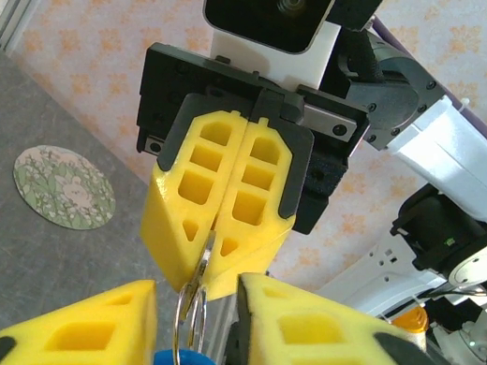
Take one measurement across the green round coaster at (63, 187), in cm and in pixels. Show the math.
Real span ≈ 17.5 cm
Opposite edges: (22, 154), (106, 221)
Span in pixels = √((106 − 22)² + (221 − 154)²) = 107 px
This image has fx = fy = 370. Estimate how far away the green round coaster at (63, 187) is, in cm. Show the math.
Depth = focal length × real span / span in pixels = 370 × 17.5 / 107 = 60.5 cm
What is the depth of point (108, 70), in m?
0.800
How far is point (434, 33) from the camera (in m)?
0.627
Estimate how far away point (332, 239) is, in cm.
79.2
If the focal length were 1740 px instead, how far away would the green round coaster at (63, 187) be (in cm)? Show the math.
Depth = focal length × real span / span in pixels = 1740 × 17.5 / 107 = 284.6 cm
